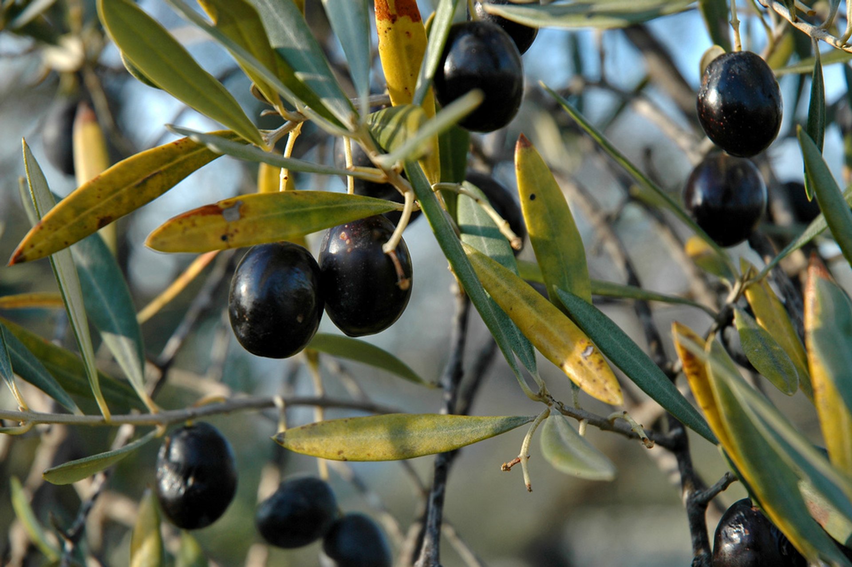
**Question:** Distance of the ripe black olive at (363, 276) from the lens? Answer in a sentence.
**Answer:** The depth is 15.5 cm.

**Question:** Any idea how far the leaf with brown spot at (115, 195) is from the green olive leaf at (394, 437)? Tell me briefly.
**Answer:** About 5.9 cm apart.

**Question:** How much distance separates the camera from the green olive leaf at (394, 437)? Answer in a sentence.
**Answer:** The green olive leaf at (394, 437) sits about 15.8 cm away.

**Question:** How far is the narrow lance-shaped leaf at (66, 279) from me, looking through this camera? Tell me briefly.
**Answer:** Somewhere near 17.0 cm.

